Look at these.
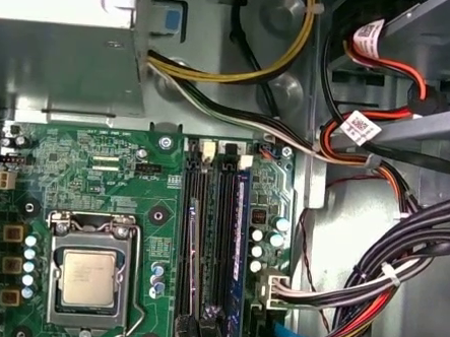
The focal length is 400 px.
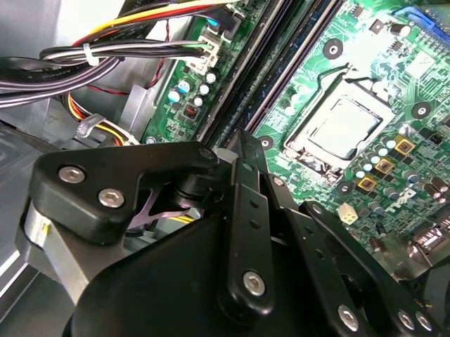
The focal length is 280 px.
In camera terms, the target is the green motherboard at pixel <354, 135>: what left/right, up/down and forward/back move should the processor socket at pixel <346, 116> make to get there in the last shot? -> right 0.8 cm, then down 1.2 cm, then forward 0.6 cm
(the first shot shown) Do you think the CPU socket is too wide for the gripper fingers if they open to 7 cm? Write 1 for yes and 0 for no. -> 0
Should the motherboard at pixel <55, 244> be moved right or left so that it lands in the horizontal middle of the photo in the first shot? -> right
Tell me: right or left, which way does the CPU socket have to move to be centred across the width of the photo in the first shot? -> right
